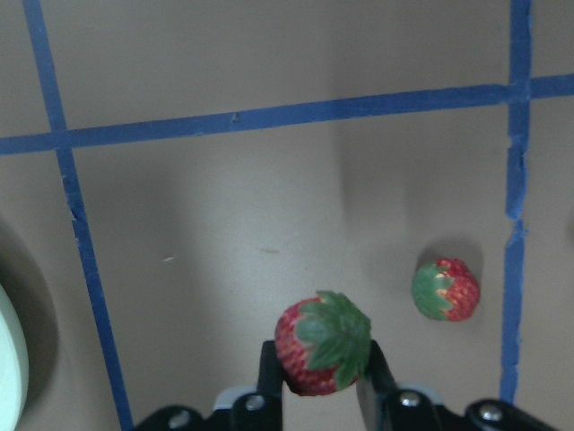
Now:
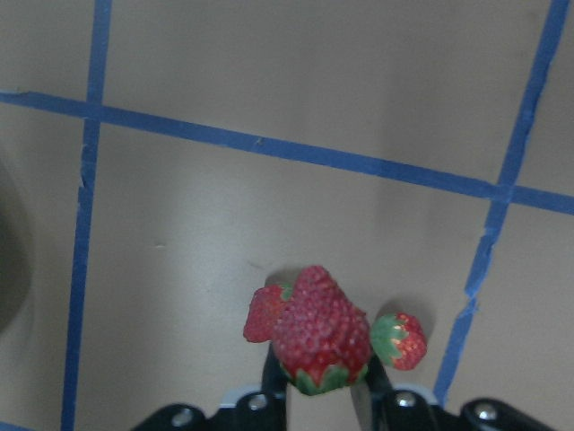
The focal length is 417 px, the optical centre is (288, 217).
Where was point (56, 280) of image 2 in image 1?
[79, 321]
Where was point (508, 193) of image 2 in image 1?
[525, 90]
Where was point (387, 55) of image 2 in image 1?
out of view
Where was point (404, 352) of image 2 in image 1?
[455, 301]
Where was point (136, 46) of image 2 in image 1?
[82, 58]
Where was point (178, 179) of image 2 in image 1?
[165, 183]
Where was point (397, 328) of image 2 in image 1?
[440, 276]
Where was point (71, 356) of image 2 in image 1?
[117, 393]
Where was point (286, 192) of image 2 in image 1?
[279, 163]
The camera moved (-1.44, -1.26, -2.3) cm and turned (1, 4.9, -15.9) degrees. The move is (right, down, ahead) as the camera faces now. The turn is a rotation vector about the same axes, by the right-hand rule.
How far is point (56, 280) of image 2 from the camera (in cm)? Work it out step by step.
In image 1: (79, 321)
Lens distortion: small
Corrected for the turn = (79, 321) rotated by (-1, -4.9, 15.9) degrees = (9, 264)
Disparity in x = 9 − 56 = -47 px
Pixels from centre = 9 − 288 = -279 px
Depth = (focal length × move right − pixels from centre × move ahead) / disparity = (417 × (-1.44) − (-279) × (-2.3)) / (-47) = (-600.48 − 641.7) / (-47) = -1242.18 / (-47) = 26.4 cm
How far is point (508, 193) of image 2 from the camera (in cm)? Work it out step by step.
In image 1: (525, 90)
Lens distortion: small
Corrected for the turn = (525, 90) rotated by (-1, -4.9, 15.9) degrees = (502, 165)
Disparity in y = 165 − 193 = -28 px
Pixels from centre = 165 − 217 = -52 px
Depth = (focal length × move down − pixels from centre × move ahead) / disparity = (417 × (-1.26) − (-52) × (-2.3)) / (-28) = (-525.42 − 119.6) / (-28) = -645.02 / (-28) = 23.0 cm
